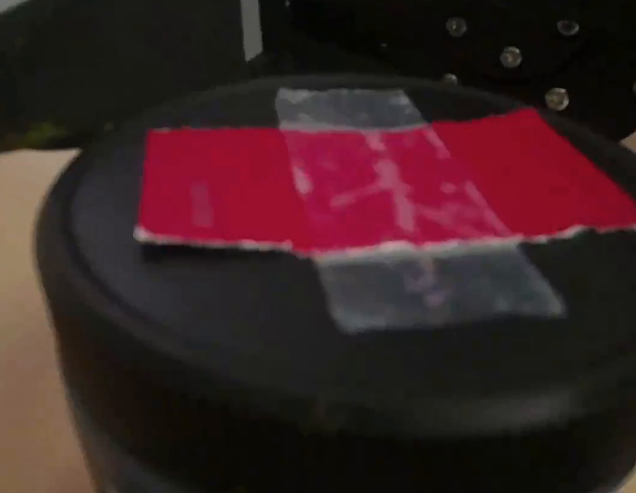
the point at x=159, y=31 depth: 0.100m
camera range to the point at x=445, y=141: 0.077m
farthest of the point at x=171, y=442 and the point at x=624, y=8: The point at x=624, y=8
